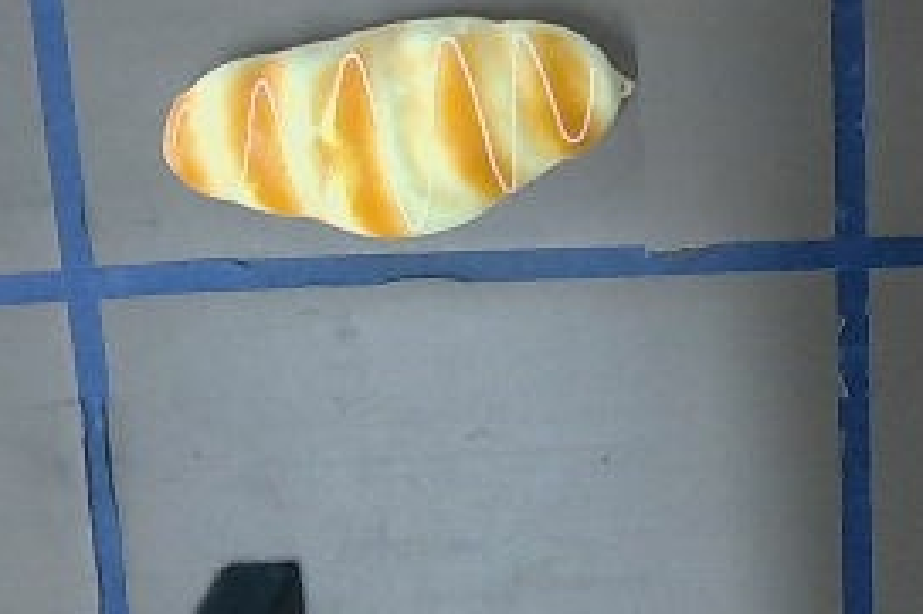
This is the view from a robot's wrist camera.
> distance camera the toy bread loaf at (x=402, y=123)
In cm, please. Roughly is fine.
Estimated at 45 cm.
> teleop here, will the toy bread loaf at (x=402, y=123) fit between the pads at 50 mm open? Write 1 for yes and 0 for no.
0
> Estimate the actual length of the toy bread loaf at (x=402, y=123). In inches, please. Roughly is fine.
5 in.
